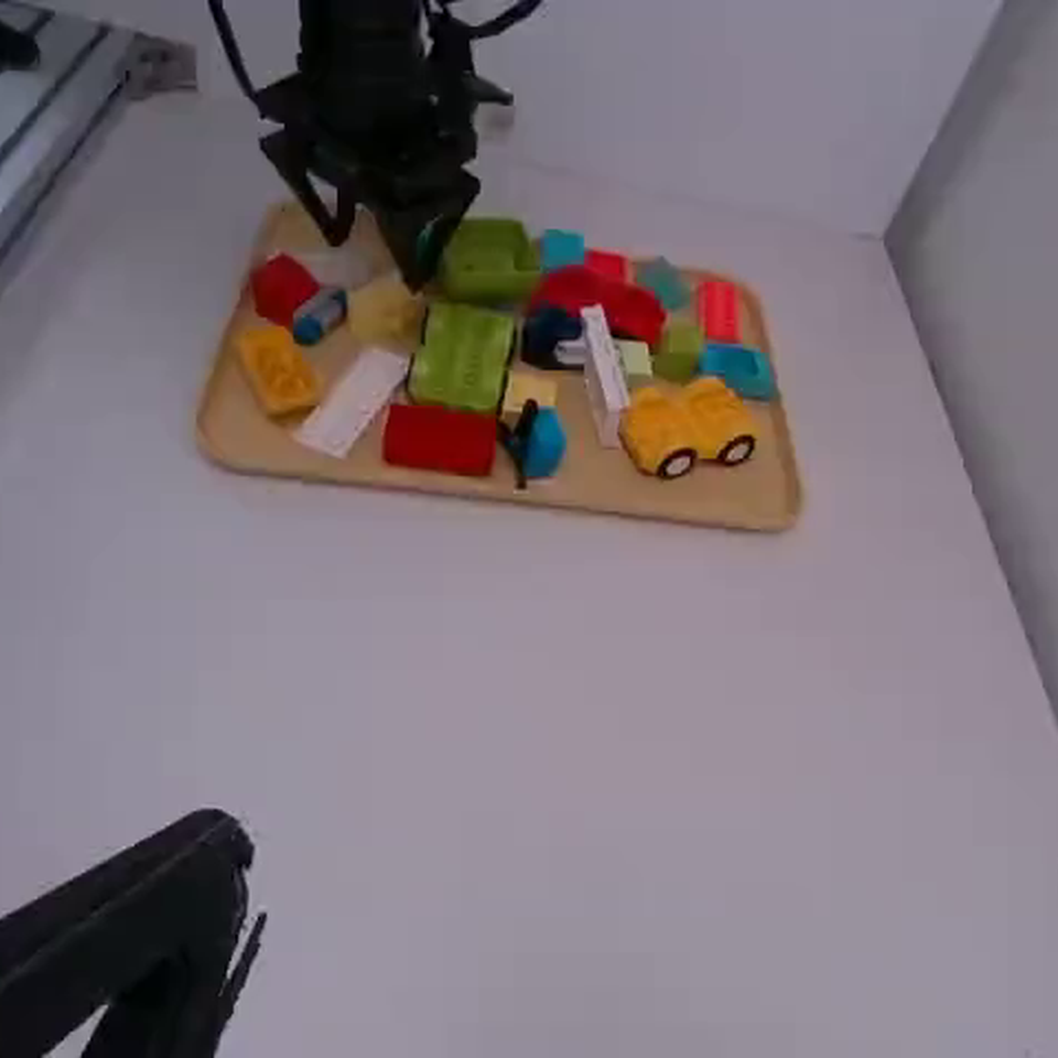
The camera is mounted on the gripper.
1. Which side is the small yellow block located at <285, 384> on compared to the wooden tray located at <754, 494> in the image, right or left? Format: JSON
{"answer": "left"}
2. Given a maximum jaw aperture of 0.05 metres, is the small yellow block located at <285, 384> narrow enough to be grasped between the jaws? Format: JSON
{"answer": true}
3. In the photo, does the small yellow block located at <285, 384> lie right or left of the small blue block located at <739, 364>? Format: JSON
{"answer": "left"}
